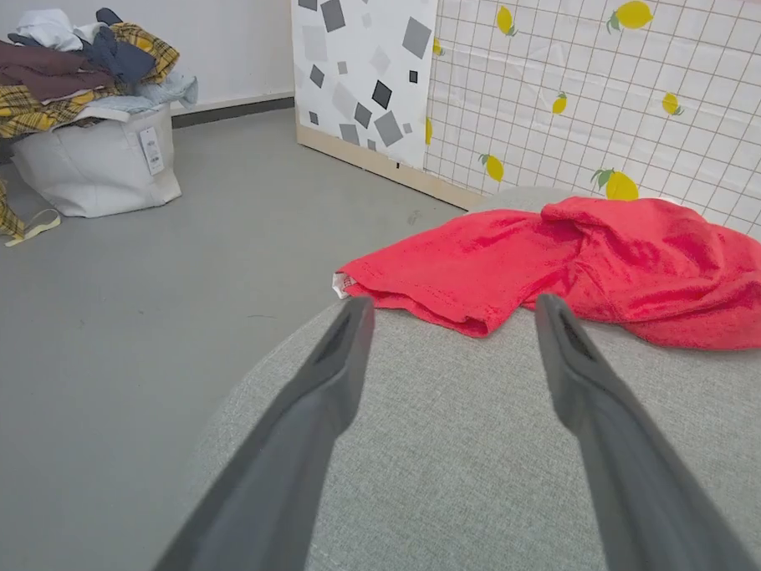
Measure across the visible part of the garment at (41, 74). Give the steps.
Actual size ~ 9.9 cm
Edges: (36, 99), (48, 48)
Apparent size = sqrt((48 - 36)**2 + (99 - 48)**2) = 52 px
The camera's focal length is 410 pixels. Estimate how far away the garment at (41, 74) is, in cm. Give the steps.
Distance = focal length * actual size / apparent size = 410 * 9.9 / 52 = 78.1 cm
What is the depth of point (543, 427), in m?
0.228
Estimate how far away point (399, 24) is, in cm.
100.2
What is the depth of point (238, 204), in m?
1.071
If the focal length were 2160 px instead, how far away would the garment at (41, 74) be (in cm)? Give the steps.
Distance = focal length * actual size / apparent size = 2160 * 9.9 / 52 = 411.2 cm
